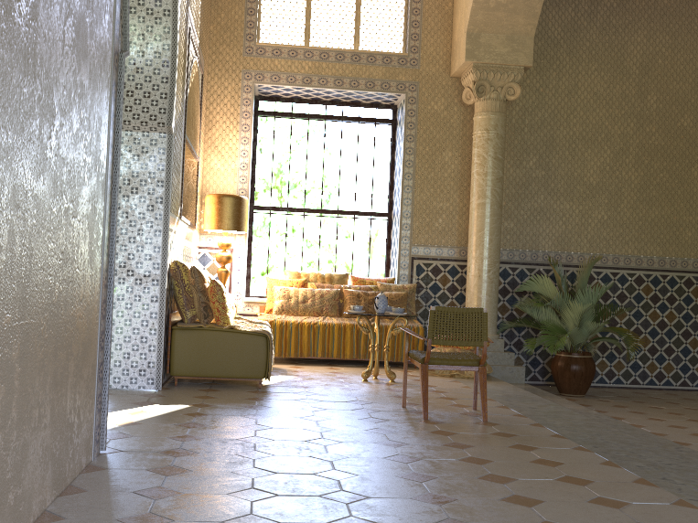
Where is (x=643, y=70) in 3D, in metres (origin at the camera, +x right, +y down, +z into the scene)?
(5.64, -3.65, 15.65)

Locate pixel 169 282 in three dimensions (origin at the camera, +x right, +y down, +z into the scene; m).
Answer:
(-2.29, 0.26, 10.33)

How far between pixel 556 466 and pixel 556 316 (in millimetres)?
8118

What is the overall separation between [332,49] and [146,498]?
1142 cm

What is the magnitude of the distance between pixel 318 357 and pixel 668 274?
709 centimetres

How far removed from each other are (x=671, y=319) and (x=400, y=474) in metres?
11.2

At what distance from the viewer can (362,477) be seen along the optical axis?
5828 mm

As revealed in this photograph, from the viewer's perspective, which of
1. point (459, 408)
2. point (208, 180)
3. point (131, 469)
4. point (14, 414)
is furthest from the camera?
point (208, 180)

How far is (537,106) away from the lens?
15419mm

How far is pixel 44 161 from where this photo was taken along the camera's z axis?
433 centimetres

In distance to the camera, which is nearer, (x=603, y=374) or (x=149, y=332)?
(x=149, y=332)

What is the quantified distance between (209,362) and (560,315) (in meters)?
6.83

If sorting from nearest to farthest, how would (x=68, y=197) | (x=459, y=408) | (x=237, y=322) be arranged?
(x=68, y=197) < (x=459, y=408) < (x=237, y=322)

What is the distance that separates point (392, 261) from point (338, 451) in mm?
9124

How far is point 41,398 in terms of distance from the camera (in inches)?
176

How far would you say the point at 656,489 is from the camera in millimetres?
5927

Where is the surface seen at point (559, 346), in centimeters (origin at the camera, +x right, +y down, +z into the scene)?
(333, 134, 1287)

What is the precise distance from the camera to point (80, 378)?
5.44 metres

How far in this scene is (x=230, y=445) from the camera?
6.72 m

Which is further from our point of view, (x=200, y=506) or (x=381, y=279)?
(x=381, y=279)

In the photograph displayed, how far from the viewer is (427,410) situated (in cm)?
856

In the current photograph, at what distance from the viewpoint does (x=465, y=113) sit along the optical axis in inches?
601

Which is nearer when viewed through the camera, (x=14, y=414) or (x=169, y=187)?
(x=14, y=414)
